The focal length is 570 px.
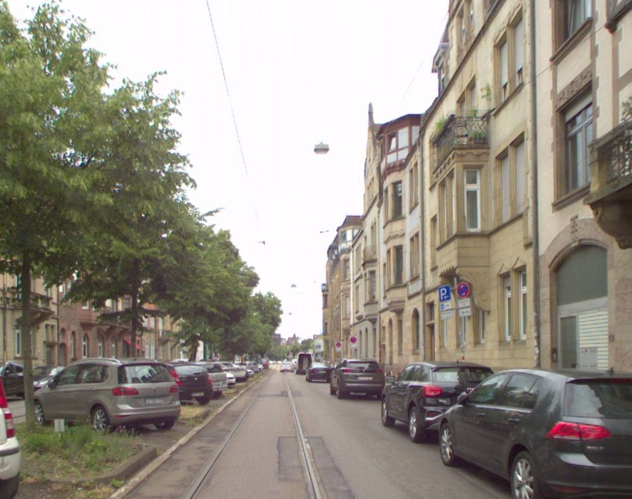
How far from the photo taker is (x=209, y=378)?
19.1m

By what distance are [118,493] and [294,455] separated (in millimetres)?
3347

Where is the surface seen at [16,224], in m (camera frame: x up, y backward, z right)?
(0.38, -8.98, -4.78)

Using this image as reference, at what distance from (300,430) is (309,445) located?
2.08 meters

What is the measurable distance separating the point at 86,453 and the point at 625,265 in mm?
10169

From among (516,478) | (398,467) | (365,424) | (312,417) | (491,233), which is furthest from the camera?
(491,233)

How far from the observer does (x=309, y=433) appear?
11187 mm

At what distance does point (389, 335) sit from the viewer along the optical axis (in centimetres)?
3607

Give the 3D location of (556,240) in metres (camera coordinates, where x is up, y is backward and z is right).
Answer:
(0.12, -14.82, 5.77)

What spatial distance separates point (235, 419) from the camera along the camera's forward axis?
562 inches

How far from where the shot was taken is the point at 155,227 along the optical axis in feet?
32.5

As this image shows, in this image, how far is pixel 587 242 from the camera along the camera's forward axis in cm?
1360

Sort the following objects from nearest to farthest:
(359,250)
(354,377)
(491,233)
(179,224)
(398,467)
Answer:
(398,467) < (179,224) < (491,233) < (354,377) < (359,250)

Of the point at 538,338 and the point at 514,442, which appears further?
the point at 538,338

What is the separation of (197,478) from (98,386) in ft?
16.4

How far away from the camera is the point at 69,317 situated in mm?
40000

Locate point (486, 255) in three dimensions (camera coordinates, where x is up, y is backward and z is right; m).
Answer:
(-0.30, -19.30, 5.38)

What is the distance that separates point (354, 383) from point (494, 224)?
7.54 metres

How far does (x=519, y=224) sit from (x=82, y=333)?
35274 mm

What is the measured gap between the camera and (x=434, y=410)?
10.0 m

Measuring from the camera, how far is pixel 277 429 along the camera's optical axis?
1182 cm

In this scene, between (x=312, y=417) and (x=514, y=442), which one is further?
(x=312, y=417)

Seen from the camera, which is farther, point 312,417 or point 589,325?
point 312,417
